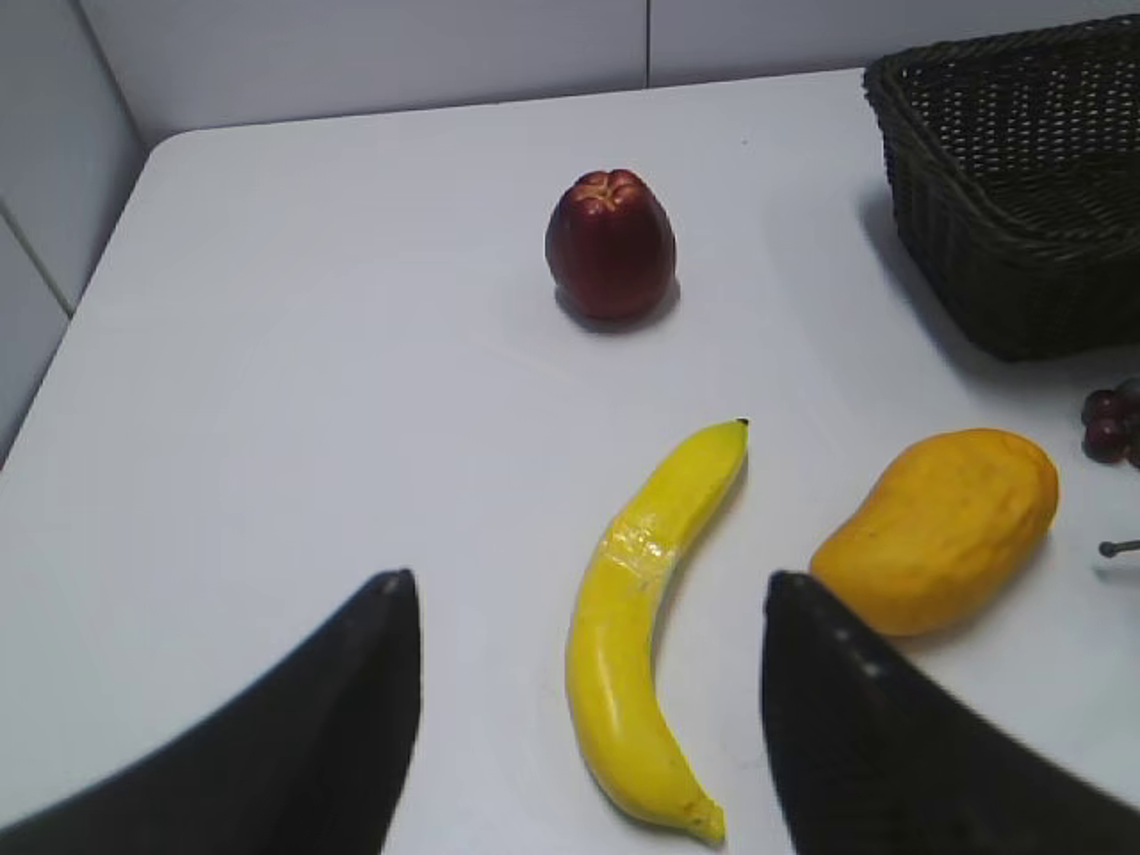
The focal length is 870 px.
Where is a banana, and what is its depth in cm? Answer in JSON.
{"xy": [645, 624], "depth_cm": 34.3}
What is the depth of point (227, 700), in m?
0.35
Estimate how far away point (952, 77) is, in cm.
51.7
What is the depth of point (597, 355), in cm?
48.3
